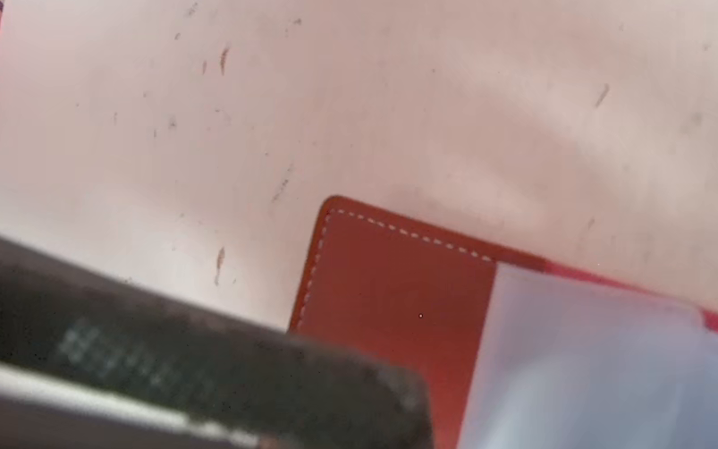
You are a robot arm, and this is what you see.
Query: If I'm looking through this camera, how far away is the surface at <85, 122>?
Result: 297 millimetres
Query: If I'm looking through this camera, how far away is the surface at <116, 1>?
Result: 290 millimetres
Query: If I'm looking through this camera, how far away is the surface at <585, 147>?
Result: 103 millimetres
Query: If I'm looking through this camera, how far away is the surface at <480, 146>?
Result: 121 millimetres
Query: If I'm looking through this camera, how far away is the surface at <66, 156>?
Result: 310 millimetres
Query: If I'm looking through this camera, how far away is the surface at <249, 206>?
Result: 185 millimetres
